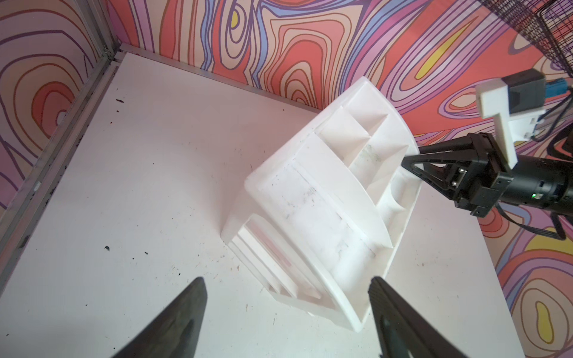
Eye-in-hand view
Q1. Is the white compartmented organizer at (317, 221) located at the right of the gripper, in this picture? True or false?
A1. true

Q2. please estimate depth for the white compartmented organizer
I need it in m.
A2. approximately 0.208 m

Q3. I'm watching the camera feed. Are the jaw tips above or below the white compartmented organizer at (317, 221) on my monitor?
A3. below

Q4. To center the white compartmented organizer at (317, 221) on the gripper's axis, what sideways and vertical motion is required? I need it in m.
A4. 0.031 m to the right; 0.046 m down

